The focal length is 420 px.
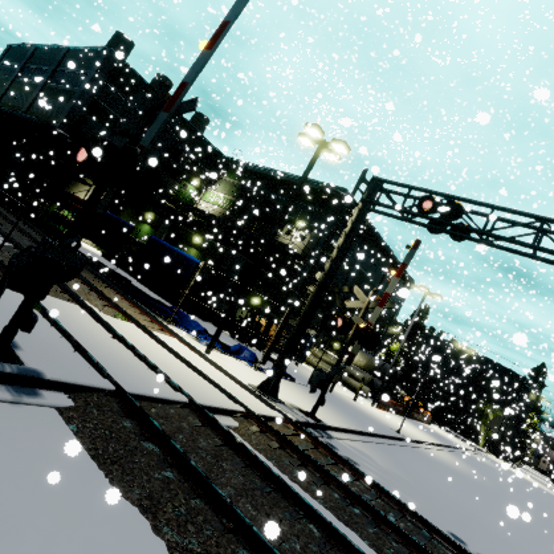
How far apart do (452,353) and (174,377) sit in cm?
6577

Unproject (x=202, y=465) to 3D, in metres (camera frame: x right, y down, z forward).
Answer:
(-1.24, 3.07, 7.33)

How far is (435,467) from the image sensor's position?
74.4 ft

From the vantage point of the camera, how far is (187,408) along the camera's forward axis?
9.54 meters

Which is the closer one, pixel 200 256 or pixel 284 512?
pixel 284 512

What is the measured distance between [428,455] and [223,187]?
102 ft

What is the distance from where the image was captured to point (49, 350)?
8.02 meters

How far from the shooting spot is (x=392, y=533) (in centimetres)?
907

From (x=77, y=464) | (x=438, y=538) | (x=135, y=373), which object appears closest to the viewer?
(x=77, y=464)

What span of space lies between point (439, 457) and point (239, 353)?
49.8 feet

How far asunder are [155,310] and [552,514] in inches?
1194

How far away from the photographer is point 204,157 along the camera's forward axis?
44.0 metres

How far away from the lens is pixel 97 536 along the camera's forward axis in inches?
183

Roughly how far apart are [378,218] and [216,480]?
24.6 feet

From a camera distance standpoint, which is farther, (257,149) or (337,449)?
(337,449)

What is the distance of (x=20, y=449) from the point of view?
207 inches

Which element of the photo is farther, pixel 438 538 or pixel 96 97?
pixel 96 97

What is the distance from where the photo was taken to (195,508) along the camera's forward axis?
19.5 feet

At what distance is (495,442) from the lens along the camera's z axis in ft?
212

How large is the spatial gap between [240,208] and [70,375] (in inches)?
1411

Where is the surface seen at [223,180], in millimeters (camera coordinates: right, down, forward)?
(-5783, -10564, 44972)

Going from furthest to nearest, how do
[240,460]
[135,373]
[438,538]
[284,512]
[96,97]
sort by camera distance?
[96,97] > [438,538] > [135,373] > [240,460] > [284,512]

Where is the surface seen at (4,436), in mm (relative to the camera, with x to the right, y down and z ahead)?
(-3308, 1908, 5316)
